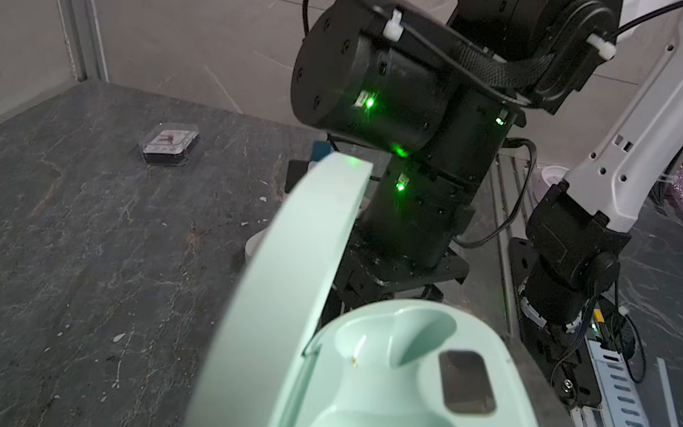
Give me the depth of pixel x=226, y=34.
27.6 in.
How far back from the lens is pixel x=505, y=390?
2.8 in.
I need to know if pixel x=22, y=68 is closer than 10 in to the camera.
No.
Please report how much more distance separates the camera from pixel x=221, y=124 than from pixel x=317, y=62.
19.6 in.
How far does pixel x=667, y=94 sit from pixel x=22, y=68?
33.9 in.
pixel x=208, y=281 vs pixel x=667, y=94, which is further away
Pixel x=208, y=281.
